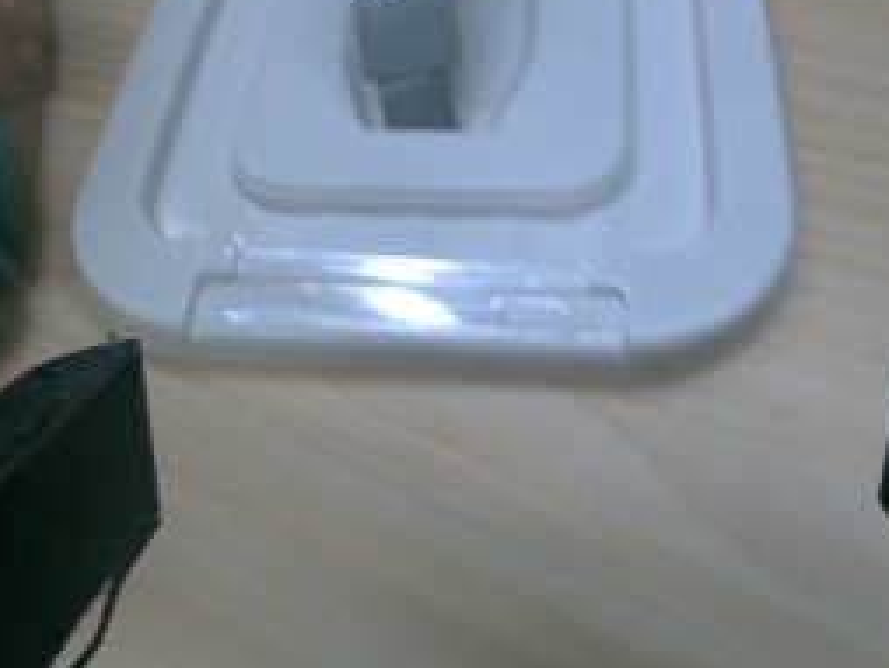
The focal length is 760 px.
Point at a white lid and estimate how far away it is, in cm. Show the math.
Pixel: (439, 159)
Opposite edges: (103, 138), (785, 138)
Size in the image = 785 - 103 = 682 px
Actual size ≈ 17.1 cm
Distance = focal length · actual size / size in the image = 760 · 17.1 / 682 = 19.1 cm
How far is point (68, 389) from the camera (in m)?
0.072
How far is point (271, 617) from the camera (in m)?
0.143
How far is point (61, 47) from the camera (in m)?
0.233
